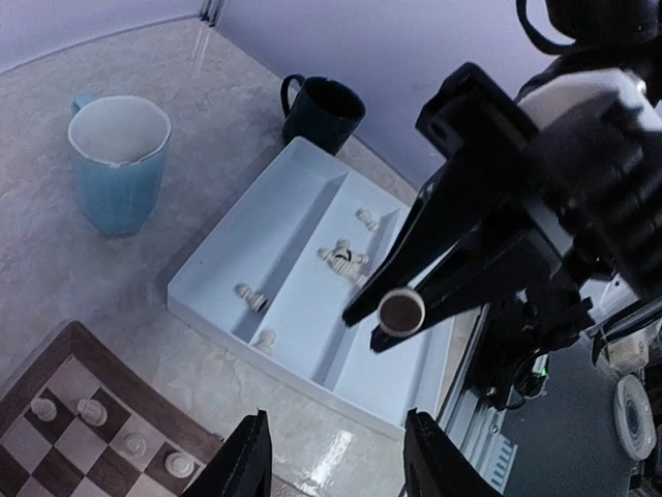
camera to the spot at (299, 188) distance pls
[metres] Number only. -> 0.439
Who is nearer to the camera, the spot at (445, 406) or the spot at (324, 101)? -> spot at (445, 406)
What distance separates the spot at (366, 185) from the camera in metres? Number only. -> 0.456
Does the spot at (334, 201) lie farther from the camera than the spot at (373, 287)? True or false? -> true
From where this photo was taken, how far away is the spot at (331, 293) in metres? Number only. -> 0.378
